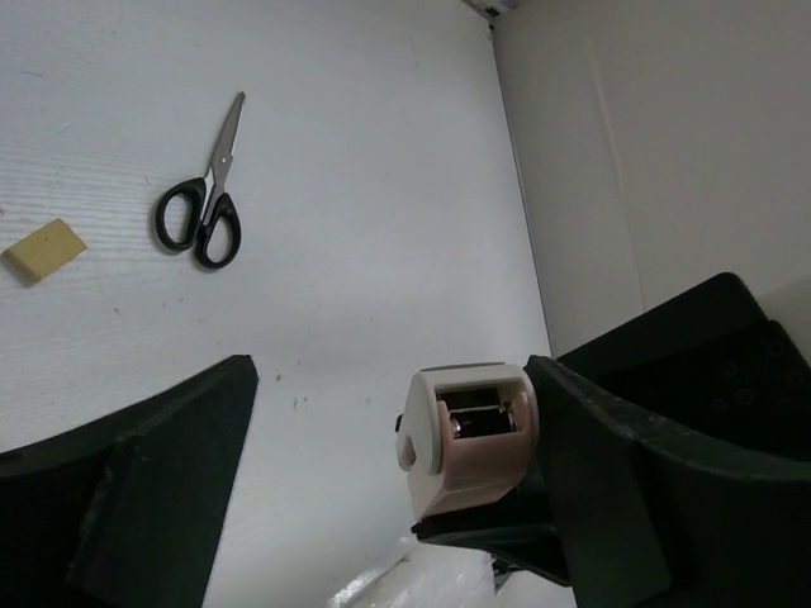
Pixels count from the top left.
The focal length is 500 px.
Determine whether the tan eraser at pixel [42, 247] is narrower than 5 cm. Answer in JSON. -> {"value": true}
